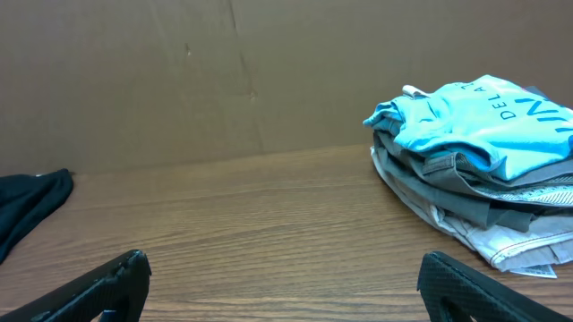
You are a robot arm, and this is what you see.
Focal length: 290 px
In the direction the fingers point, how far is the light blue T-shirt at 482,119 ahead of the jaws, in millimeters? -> The gripper's remaining advance to be level with the light blue T-shirt at 482,119 is 276 mm.
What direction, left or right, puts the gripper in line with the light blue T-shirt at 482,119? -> Relative to my fingers, the light blue T-shirt at 482,119 is on my right.
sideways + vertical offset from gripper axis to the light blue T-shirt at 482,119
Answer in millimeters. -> To center the light blue T-shirt at 482,119 on the tool axis, the gripper moves 244 mm right and 31 mm down.
